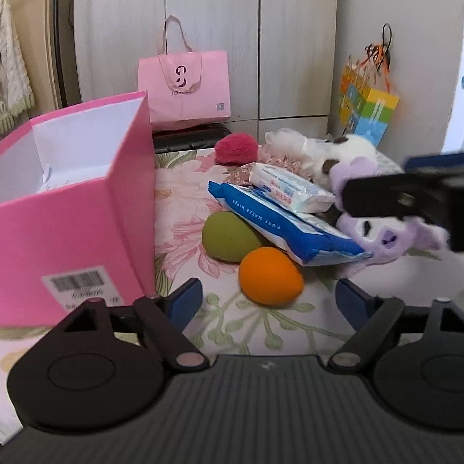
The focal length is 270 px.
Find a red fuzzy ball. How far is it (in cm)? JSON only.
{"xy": [237, 148], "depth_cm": 35.3}
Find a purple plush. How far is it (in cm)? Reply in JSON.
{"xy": [388, 232], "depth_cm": 20.9}
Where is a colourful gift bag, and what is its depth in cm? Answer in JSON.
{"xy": [369, 107], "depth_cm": 72.2}
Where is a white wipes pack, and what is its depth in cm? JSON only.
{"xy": [292, 187], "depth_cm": 23.4}
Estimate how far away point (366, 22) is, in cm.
75.8
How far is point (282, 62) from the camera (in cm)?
94.8
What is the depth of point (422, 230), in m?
0.21
